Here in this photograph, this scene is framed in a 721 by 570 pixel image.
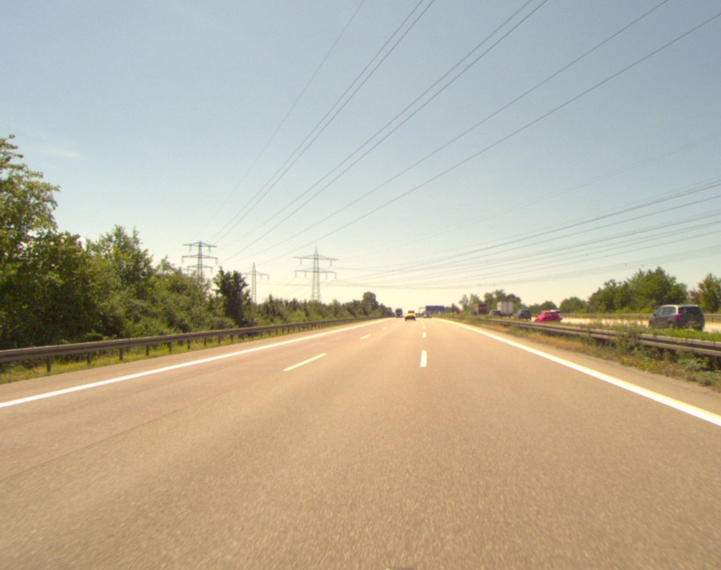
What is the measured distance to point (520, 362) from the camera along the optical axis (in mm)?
15897

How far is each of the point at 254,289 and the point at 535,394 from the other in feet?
128

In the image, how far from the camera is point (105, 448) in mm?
7379

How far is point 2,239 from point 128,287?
11.2 metres

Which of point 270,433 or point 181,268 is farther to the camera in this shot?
point 181,268

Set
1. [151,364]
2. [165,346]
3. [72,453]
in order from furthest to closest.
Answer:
[165,346]
[151,364]
[72,453]

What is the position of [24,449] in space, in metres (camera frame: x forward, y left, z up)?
(7.72, 4.37, -2.19)

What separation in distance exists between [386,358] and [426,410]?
33.1 feet

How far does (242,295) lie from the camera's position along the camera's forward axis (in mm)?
45465

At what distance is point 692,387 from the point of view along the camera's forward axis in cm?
1020

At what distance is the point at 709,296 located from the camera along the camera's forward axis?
2095 inches

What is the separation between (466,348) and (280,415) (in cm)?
1403

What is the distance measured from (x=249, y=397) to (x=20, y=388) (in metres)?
6.85

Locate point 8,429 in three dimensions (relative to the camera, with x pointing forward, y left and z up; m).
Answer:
(9.25, 5.46, -2.29)

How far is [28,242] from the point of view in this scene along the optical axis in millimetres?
23542

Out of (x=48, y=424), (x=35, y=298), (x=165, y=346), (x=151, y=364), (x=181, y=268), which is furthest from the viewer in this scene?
(x=181, y=268)

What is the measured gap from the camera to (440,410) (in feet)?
29.0

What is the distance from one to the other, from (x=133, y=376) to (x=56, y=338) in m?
9.20

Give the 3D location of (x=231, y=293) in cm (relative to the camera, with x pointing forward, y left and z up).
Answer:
(4382, 962, -78)

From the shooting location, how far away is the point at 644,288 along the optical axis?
241 feet

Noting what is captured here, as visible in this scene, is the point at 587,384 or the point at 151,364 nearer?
the point at 587,384

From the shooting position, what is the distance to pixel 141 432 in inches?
329
